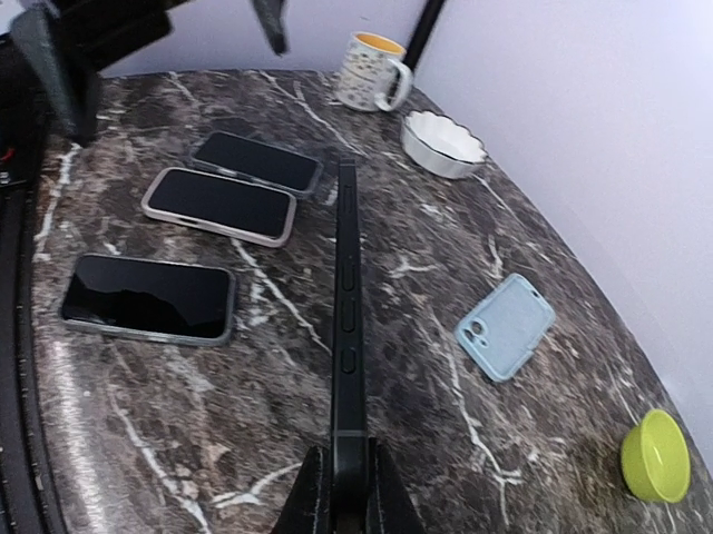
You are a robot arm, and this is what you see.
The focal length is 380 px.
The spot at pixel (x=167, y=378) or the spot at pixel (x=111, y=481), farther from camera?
The spot at pixel (x=167, y=378) is farther.
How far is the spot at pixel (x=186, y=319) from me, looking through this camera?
It's roughly 28.4 cm from the lens.
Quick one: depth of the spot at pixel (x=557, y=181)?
That's 58.1 cm.
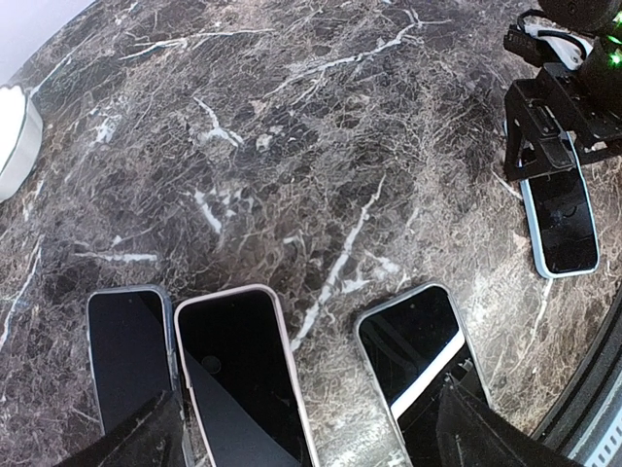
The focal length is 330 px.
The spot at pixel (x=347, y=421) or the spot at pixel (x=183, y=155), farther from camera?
The spot at pixel (x=183, y=155) is farther.
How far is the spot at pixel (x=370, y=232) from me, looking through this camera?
It's roughly 23.8 cm from the lens.
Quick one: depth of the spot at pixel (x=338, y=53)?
That's 27.8 cm.
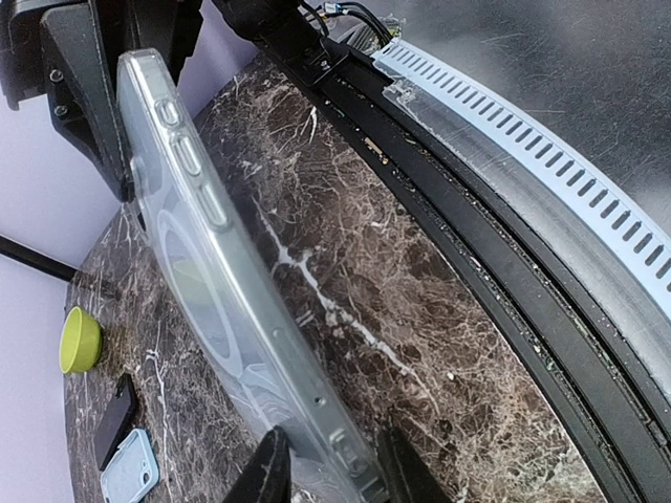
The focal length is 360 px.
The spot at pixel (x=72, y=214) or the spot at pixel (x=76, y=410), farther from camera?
The spot at pixel (x=72, y=214) is farther.
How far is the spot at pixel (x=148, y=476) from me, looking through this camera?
It's roughly 32.7 cm from the lens.
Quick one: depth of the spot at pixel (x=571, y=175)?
That's 20.6 cm.
